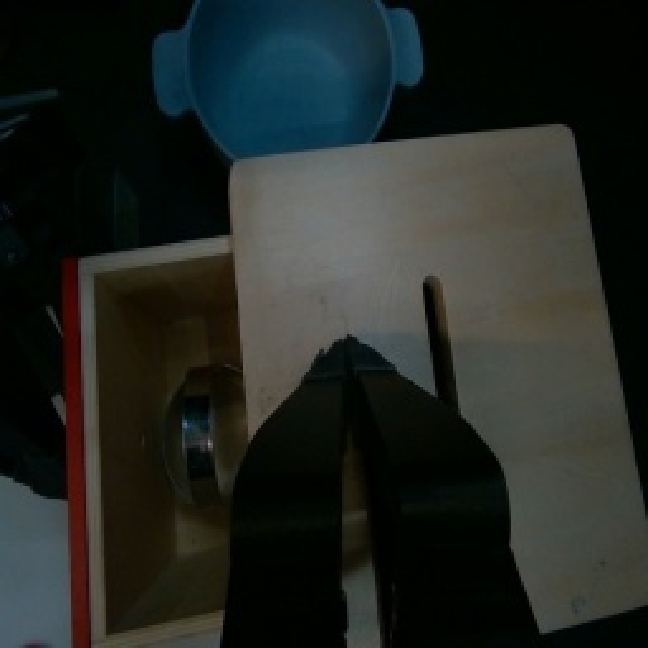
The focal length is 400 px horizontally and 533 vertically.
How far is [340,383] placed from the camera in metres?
0.112

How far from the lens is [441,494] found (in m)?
0.071

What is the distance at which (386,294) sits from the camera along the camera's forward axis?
14.1cm

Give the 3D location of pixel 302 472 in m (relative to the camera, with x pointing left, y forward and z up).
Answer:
(0.004, 0.076, -0.021)

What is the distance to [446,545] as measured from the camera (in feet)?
0.233

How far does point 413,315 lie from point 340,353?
3.0 cm

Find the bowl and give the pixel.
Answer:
(279, 79)

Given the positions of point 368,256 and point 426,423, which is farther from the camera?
point 368,256

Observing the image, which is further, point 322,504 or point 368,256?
point 368,256

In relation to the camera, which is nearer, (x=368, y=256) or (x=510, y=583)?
(x=510, y=583)

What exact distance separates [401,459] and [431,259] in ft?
0.267

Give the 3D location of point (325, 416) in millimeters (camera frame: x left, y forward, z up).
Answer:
(-1, 95, -16)

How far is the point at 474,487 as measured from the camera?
0.235ft

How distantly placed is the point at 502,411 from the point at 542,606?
0.052 meters

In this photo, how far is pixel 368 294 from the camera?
14.1 cm

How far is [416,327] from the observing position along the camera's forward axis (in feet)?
0.460

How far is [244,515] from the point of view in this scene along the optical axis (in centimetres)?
7.1

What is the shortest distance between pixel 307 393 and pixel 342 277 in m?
0.047

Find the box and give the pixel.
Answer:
[482, 282]
